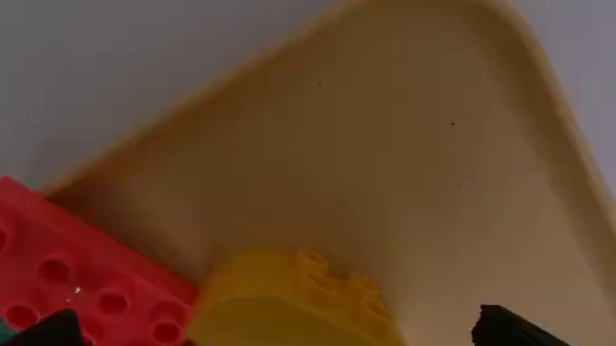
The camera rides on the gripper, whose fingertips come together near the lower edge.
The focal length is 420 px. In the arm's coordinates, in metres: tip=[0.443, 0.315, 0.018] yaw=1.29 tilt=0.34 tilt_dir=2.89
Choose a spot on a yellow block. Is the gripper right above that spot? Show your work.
Yellow block: pixel (302, 320)
Going straight down, the gripper lands at: (281, 322)
Gap right in the picture ≈ 0.005 m
Gap up in the picture ≈ 0.001 m
Picture right, in the arm's axes = (cos(yaw), sin(yaw)) = (cos(1.29), sin(1.29)) = (0.277, 0.961)
Picture up, in the arm's axes = (-sin(yaw), cos(yaw)) = (-0.961, 0.277)
Move = gap right · picture right + gap up · picture up = 0.005 · (0.277, 0.961) + 0.001 · (-0.961, 0.277) = (0.000, 0.005) m
Target = tip + move = (0.443, 0.315) + (0.000, 0.005) = (0.443, 0.320) m
Length of the move = √(0.000² + 0.005²) = 0.005 m
Lined up (within 0.02 m)? 0.005 < 0.02, so yes
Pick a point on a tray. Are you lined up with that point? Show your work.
Tray: pixel (379, 131)
Going straight down, the gripper lands at: (281, 322)
Gap right in the picture ≈ 0.028 m
Gap up in the picture ≈ 0.044 m
Picture right, in the arm's axes = (cos(yaw), sin(yaw)) = (cos(1.29), sin(1.29)) = (0.277, 0.961)
Picture up, in the arm's axes = (-sin(yaw), cos(yaw)) = (-0.961, 0.277)
Move = gap right · picture right + gap up · picture up = 0.028 · (0.277, 0.961) + 0.044 · (-0.961, 0.277) = (-0.035, 0.039) m
Target = tip + move = (0.443, 0.315) + (-0.035, 0.039) = (0.408, 0.354) m
Length of the move = √((-0.035)² + 0.039²) = 0.052 m
Lined up (within 0.02 m)? 0.052 ≥ 0.02, so no
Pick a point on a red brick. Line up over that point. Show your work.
Red brick: pixel (64, 267)
Going straight down, the gripper lands at: (281, 322)
Gap right in the picture ≈ -0.056 m
Gap up in the picture ≈ 0.011 m
Picture right, in the arm's axes = (cos(yaw), sin(yaw)) = (cos(1.29), sin(1.29)) = (0.277, 0.961)
Picture up, in the arm's axes = (-sin(yaw), cos(yaw)) = (-0.961, 0.277)
Move = gap right · picture right + gap up · picture up = -0.056 · (0.277, 0.961) + 0.011 · (-0.961, 0.277) = (-0.026, -0.051) m
Target = tip + move = (0.443, 0.315) + (-0.026, -0.051) = (0.417, 0.264) m
Length of the move = √((-0.026)² + (-0.051)²) = 0.057 m
Lined up before moving (within 0.02 m)? 0.057 ≥ 0.02, so no
